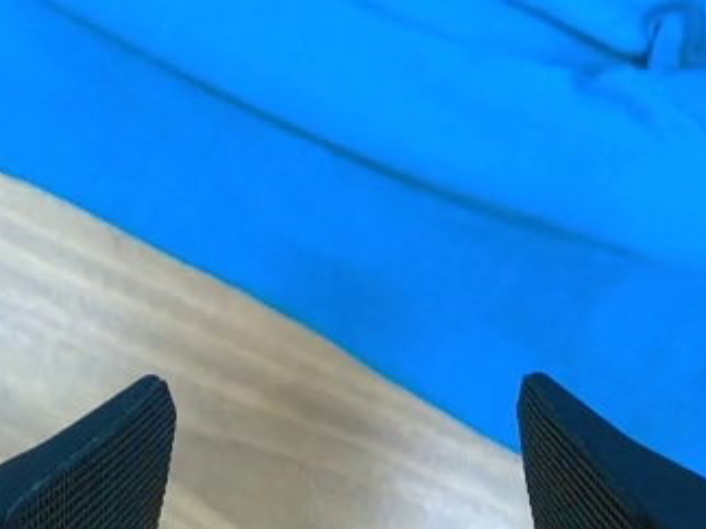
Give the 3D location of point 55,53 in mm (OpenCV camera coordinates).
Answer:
(-69, -49, 203)

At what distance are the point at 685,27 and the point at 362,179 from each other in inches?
3.29

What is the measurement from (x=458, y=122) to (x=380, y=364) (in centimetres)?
6.2

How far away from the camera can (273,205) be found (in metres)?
0.208

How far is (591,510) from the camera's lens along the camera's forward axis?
102 mm

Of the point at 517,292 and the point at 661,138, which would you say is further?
the point at 517,292

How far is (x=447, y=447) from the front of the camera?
222 mm

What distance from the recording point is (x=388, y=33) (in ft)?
0.666

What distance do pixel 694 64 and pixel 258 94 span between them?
10.2cm

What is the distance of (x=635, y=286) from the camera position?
0.205 metres

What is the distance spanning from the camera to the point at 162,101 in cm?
20.5

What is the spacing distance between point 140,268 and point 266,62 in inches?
2.32

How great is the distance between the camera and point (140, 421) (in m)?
0.132

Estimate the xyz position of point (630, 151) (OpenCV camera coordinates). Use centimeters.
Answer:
(6.1, -2.5, 18.9)

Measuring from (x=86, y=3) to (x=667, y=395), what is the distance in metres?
0.166

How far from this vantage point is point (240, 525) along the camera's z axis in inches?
8.75

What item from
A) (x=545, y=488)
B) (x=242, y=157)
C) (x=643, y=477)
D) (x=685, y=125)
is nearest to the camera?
(x=643, y=477)

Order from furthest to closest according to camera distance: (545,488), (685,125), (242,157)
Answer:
(242,157)
(685,125)
(545,488)

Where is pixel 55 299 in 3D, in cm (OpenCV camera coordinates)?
(-7.3, 0.9, 21.3)

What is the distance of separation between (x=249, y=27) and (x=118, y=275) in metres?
0.068

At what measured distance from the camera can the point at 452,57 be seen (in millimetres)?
203

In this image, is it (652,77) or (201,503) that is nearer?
(652,77)

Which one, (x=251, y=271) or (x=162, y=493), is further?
(x=251, y=271)
